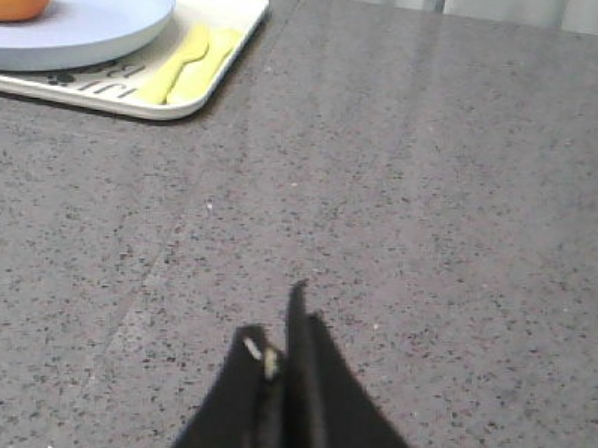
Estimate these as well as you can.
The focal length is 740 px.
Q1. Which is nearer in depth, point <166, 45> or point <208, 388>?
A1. point <208, 388>

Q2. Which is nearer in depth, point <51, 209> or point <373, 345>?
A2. point <373, 345>

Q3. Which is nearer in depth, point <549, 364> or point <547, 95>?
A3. point <549, 364>

